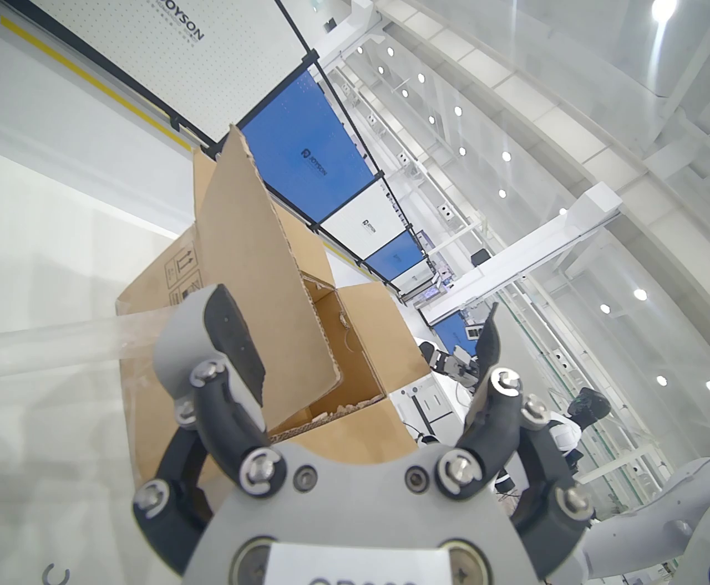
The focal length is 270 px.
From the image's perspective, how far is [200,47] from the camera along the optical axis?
5.137ft

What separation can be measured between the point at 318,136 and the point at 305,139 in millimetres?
127

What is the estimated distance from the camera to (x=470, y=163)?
6.565 metres

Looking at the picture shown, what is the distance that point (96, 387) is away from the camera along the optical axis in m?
0.256

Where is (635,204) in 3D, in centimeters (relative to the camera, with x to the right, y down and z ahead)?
(429.0, -138.4, 379.8)

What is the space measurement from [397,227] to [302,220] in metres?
1.483

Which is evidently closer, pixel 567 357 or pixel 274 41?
pixel 274 41

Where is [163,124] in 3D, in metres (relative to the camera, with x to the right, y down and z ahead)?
(-1.390, -1.183, 1.768)

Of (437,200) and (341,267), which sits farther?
(437,200)

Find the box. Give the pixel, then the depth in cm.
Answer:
[250, 267], 20.1 cm

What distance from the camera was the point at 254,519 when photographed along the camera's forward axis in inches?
1.97

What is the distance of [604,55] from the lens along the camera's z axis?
329.7cm

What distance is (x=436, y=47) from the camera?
530.7cm

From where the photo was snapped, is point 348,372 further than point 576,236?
No

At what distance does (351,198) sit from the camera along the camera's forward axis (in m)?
3.168

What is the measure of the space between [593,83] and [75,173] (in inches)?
243.51

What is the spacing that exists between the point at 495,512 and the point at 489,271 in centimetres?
603.7

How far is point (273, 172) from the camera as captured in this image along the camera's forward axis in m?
2.499
